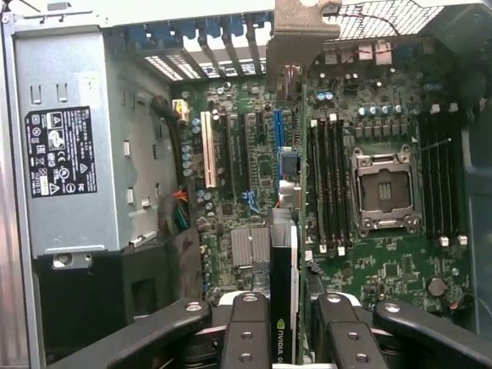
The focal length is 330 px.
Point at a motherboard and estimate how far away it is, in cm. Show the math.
Position in the image: (384, 224)
Opposite edges: (193, 189), (461, 175)
Size in the image = √((461 − 193)² + (189 − 175)²) = 268 px
Physical size ≈ 30.8 cm
Distance = focal length × physical size ÷ size in the image = 330 × 30.8 ÷ 268 = 37.9 cm
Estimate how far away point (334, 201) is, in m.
0.379
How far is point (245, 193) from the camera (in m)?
0.376
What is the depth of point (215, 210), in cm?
38.7
